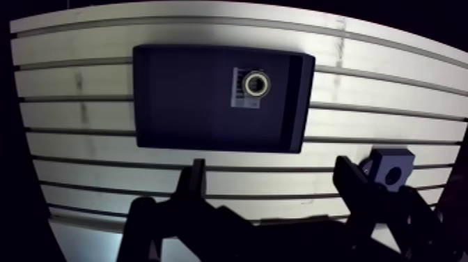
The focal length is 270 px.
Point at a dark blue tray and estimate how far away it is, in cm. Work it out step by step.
Pixel: (189, 97)
Endpoints: (133, 94), (309, 102)
Size in the image = √((309 - 133)² + (102 - 94)²) = 176 px
True size ≈ 20.9 cm
Depth = focal length × true size / size in the image = 270 × 20.9 / 176 = 32.1 cm
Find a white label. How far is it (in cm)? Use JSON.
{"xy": [237, 97], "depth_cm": 32.9}
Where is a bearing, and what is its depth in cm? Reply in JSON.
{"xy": [256, 84], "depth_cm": 32.1}
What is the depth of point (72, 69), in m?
0.311
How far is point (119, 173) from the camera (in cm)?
37.6
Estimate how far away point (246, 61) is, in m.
0.312
